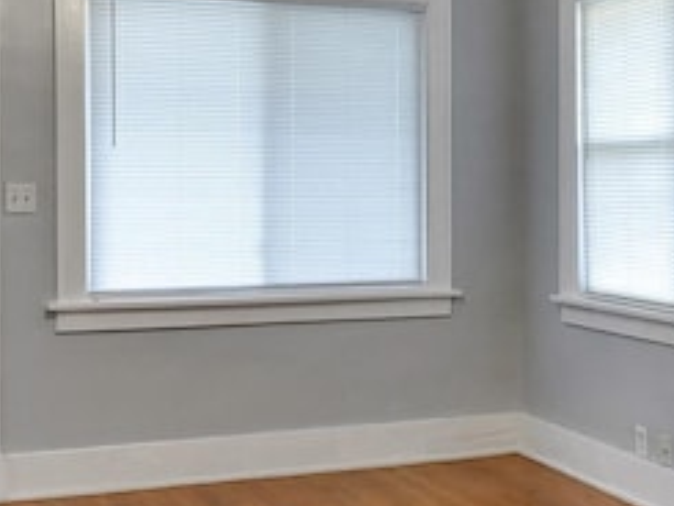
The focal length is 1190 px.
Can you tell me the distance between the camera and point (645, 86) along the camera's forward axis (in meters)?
4.59

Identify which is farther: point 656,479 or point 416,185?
point 416,185

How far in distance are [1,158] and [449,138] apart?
6.40 ft

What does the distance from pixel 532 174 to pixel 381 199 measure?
73cm

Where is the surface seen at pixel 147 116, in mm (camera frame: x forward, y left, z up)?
(5031, 787, 571)

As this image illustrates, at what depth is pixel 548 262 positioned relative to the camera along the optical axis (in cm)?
536

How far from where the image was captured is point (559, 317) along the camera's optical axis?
207 inches

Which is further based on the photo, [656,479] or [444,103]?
[444,103]

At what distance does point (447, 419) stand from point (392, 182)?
1.12 metres

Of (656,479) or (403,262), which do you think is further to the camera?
(403,262)

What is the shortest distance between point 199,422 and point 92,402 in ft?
1.50

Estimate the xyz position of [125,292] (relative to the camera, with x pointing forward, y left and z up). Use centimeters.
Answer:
(505, 88, -16)

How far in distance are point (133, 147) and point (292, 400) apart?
1.29 metres

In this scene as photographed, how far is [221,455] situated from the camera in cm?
517

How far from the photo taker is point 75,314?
4.94 m

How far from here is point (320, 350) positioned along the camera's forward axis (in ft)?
17.4

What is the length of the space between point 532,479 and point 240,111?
6.64 feet

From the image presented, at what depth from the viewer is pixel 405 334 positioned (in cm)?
544

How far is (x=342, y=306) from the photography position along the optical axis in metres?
5.32

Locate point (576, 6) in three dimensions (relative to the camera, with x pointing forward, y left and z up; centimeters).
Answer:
(501, -103, 106)

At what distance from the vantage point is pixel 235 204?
5.18 metres
